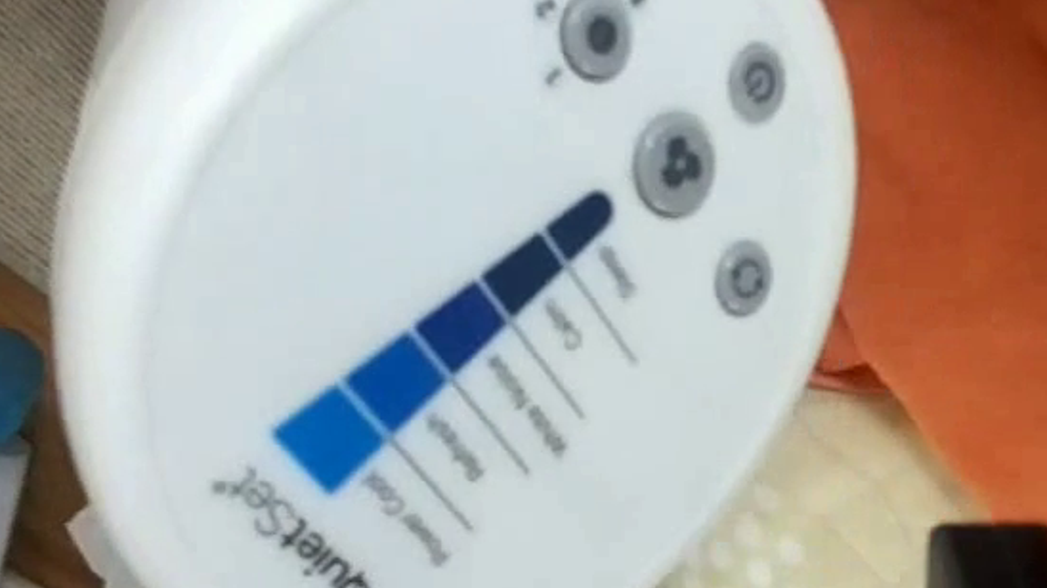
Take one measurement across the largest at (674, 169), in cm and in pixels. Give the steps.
Actual size ≈ 1.6 cm
Edge pixels: (674, 113), (674, 216)
Apparent size = 216 − 113 = 103 px
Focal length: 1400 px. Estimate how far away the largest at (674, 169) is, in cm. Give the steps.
Depth = focal length × actual size ÷ apparent size = 1400 × 1.6 ÷ 103 = 21.7 cm
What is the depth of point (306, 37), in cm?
17.9
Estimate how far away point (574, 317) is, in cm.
21.4
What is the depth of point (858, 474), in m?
0.63
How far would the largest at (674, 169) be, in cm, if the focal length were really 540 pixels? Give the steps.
Depth = focal length × actual size ÷ apparent size = 540 × 1.6 ÷ 103 = 8.4 cm
